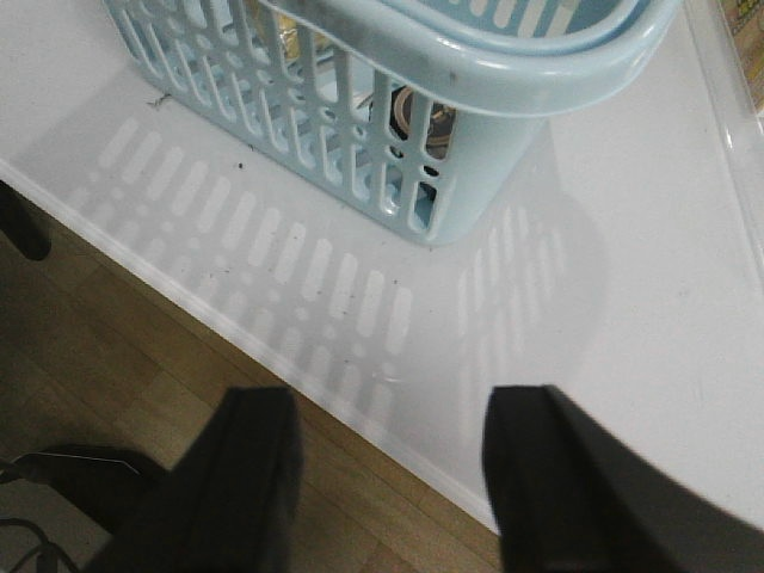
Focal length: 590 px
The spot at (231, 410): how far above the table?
Its height is 21.6 cm.
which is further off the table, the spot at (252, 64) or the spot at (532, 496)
It's the spot at (532, 496).
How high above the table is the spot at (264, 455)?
Its height is 22.8 cm.
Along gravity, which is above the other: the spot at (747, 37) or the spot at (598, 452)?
The spot at (598, 452) is higher.
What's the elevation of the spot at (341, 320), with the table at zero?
It's 0.0 cm up.
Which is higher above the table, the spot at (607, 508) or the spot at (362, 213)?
It's the spot at (607, 508).
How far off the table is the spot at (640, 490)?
Its height is 24.4 cm.
